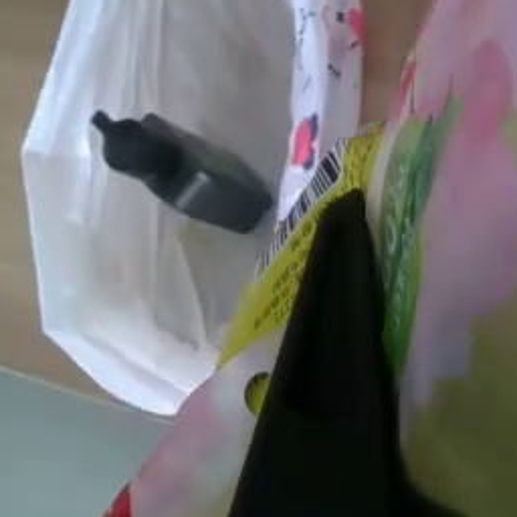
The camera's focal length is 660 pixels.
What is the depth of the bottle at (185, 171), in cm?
43.4
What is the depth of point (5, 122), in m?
0.56
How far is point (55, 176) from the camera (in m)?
0.44
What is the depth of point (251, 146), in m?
0.48
